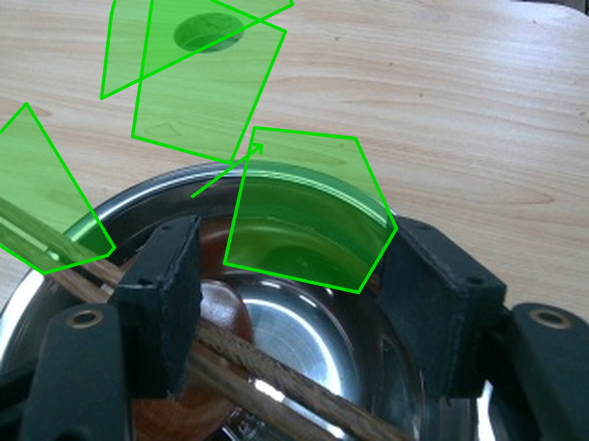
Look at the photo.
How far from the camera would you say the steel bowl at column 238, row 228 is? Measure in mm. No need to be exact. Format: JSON {"result_mm": 147}
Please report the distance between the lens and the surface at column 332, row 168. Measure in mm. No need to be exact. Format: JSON {"result_mm": 207}
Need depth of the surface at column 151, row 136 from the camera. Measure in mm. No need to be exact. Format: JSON {"result_mm": 218}
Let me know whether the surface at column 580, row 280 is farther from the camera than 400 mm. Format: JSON {"result": false}
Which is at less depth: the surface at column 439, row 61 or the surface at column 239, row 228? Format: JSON {"result": "surface at column 239, row 228"}
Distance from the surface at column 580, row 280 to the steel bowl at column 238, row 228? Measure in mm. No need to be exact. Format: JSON {"result_mm": 143}
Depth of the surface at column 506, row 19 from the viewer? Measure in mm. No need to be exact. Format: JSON {"result_mm": 283}
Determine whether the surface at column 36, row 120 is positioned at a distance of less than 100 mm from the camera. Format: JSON {"result": false}
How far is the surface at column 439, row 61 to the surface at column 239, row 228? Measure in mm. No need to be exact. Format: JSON {"result_mm": 185}
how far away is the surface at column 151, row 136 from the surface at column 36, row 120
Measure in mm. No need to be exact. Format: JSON {"result_mm": 76}
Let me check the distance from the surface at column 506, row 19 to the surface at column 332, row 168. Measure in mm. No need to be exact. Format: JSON {"result_mm": 182}
